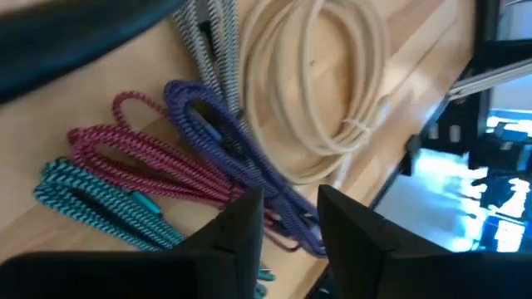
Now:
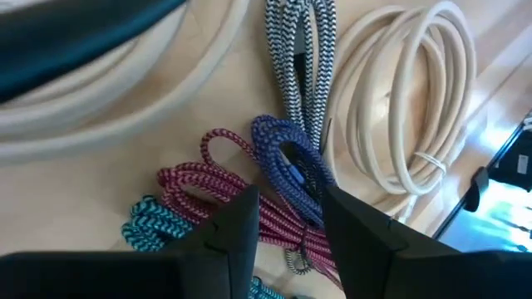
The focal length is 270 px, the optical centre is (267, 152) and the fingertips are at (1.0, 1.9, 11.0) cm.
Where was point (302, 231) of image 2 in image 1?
[229, 190]
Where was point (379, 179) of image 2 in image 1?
[307, 145]
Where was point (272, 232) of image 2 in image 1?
[198, 192]
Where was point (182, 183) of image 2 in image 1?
[95, 144]
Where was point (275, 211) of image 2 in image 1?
[199, 171]
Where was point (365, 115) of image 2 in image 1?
[282, 86]
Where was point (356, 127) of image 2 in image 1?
[275, 97]
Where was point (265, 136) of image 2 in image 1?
[180, 100]
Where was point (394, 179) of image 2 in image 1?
[320, 143]
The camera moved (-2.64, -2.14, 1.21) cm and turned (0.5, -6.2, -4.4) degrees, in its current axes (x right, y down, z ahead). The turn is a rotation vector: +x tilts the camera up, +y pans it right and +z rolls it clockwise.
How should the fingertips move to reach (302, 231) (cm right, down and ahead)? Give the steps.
Same point in image 1: (229, 190)
Lens distortion: small
Without the rotation = (229, 190) rotated by (-0.5, 6.2, 4.4) degrees = (256, 190)
Disparity in x = 256 - 302 = -46 px
Pixels from centre = 256 - 267 = -11 px
Depth = (focal length * move right - pixels from centre * move ahead) / disparity = (270 * (-2.64) - (-11) * 1.21) / (-46) = (-712.8 - (-13.31)) / (-46) = -699.49 / (-46) = 15.2 cm
Right of the camera = (x - centre x) * depth / focal length = (302 - 267) * 15.2 / 270 = 2.0 cm
Down from the camera = (y - centre y) * depth / focal length = (231 - 152) * 15.2 / 270 = 4.4 cm
Offset = (right, down, depth) - fingertips = (2.0, 4.4, 15.2) - (1.0, 1.9, 11.0) = (1.0, 2.5, 4.2) cm
If I closed now, would that point be between the fingertips? no
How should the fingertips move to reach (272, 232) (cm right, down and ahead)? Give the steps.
Same point in image 1: (198, 192)
Lens distortion: small
Without the rotation = (198, 192) rotated by (-0.5, 6.2, 4.4) degrees = (225, 189)
Disparity in x = 225 - 272 = -47 px
Pixels from centre = 225 - 267 = -42 px
Depth = (focal length * move right - pixels from centre * move ahead) / disparity = (270 * (-2.64) - (-42) * 1.21) / (-47) = (-712.8 - (-50.82)) / (-47) = -661.98 / (-47) = 14.1 cm
Right of the camera = (x - centre x) * depth / focal length = (272 - 267) * 14.1 / 270 = 0.3 cm
Down from the camera = (y - centre y) * depth / focal length = (232 - 152) * 14.1 / 270 = 4.2 cm
Offset = (right, down, depth) - fingertips = (0.3, 4.2, 14.1) - (1.0, 1.9, 11.0) = (-0.7, 2.3, 3.1) cm
If I closed now, would that point be between the fingertips? no
